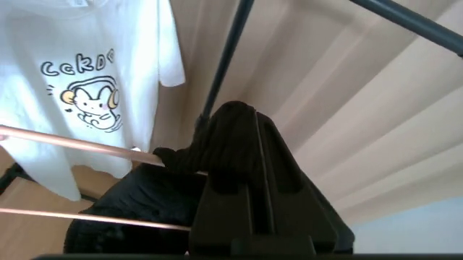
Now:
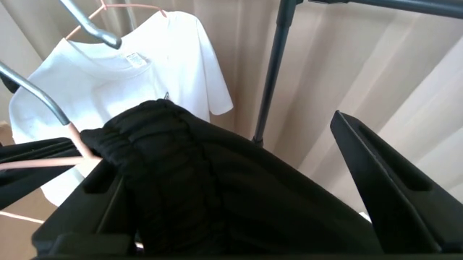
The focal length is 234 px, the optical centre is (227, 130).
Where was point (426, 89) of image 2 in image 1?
[364, 95]
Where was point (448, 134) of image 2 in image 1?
[372, 139]
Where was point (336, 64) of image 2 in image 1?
[292, 56]
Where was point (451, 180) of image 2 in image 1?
[367, 180]
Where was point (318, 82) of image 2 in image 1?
[273, 71]
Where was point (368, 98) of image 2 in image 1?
[315, 95]
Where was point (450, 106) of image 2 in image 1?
[379, 114]
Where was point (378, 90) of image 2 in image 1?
[325, 89]
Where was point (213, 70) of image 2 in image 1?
[169, 36]
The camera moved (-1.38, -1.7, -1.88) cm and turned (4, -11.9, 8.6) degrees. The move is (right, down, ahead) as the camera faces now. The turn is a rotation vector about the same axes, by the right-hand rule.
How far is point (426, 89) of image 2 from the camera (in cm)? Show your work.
In image 1: (364, 95)
Lens distortion: too large to triangulate
Estimated depth ≈ 58.6 cm
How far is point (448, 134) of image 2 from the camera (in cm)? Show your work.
In image 1: (372, 139)
Lens distortion: too large to triangulate
Estimated depth ≈ 69.2 cm
